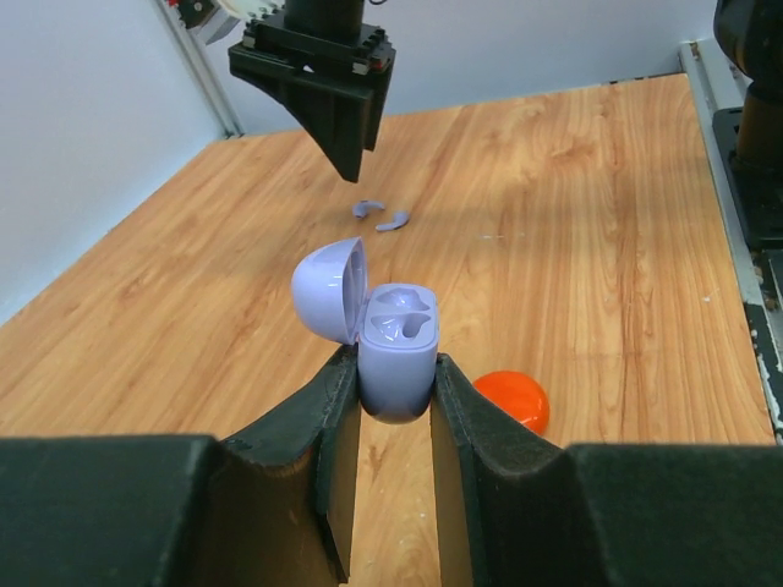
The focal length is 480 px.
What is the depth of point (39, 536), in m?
0.03
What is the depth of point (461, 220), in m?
0.44
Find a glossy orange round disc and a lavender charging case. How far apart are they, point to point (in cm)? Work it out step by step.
Glossy orange round disc: at (515, 391), depth ≈ 26.8 cm
Lavender charging case: at (393, 321), depth ≈ 12.4 cm
Gap in the image plane ≈ 8.2 cm
Depth gap = 26.8 - 12.4 = 14.4 cm
Straight-line distance = sqrt(gap in the image plane^2 + depth gap^2) = sqrt(8.2^2 + 14.4^2) = 16.6 cm
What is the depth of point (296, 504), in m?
0.06
